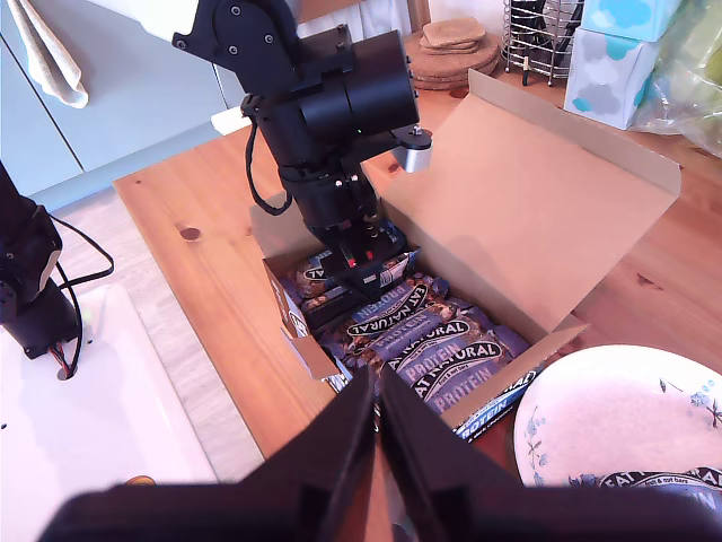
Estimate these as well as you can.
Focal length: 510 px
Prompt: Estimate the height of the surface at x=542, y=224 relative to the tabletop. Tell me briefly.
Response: It's 11.9 centimeters up.

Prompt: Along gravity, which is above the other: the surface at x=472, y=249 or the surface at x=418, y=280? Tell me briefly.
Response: The surface at x=472, y=249 is higher.

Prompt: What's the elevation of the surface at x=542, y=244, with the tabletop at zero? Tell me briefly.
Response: Its height is 11.2 centimeters.

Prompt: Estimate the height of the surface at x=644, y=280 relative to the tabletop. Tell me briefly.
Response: Its height is 0.0 centimeters.

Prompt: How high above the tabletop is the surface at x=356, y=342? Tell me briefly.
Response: Its height is 5.0 centimeters.

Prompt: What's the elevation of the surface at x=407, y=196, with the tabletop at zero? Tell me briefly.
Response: Its height is 9.7 centimeters.

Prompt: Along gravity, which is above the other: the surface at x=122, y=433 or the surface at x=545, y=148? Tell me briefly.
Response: It's the surface at x=545, y=148.

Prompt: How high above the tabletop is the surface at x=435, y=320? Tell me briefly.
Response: Its height is 5.8 centimeters.

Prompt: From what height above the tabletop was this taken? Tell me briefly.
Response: It's 41.5 centimeters up.

